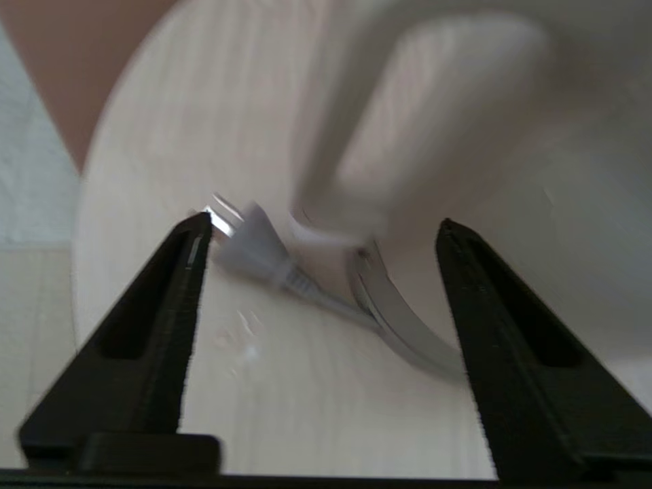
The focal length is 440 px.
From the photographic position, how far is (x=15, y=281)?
88.9cm

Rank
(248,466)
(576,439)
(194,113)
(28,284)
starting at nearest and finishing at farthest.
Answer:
(576,439) < (248,466) < (194,113) < (28,284)

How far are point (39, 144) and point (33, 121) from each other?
6.7 centimetres

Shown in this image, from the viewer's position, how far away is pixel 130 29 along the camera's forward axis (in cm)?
47.6

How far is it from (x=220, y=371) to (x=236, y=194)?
9.8cm

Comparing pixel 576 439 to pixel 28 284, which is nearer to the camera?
pixel 576 439

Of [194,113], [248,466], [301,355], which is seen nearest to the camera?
[248,466]

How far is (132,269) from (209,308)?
0.04m

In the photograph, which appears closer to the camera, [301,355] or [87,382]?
[87,382]

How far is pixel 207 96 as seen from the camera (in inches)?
10.73

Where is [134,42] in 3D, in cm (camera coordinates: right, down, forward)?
(-21.9, -23.1, 49.1)

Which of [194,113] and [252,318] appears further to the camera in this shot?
[194,113]

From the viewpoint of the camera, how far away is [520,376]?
81 mm

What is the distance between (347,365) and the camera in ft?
0.76

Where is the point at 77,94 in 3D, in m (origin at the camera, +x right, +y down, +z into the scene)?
(-0.328, -0.198, 0.559)

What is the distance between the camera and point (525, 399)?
79 mm

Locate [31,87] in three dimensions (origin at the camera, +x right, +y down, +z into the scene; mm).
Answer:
(-747, -398, 1063)

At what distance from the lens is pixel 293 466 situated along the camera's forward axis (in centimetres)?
20.5

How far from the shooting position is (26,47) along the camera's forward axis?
48.3 cm

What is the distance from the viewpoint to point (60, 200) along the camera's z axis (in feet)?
3.20

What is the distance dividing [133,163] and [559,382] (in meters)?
0.23

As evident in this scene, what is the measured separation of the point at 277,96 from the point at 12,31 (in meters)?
0.39

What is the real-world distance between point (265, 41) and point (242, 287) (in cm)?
17.6
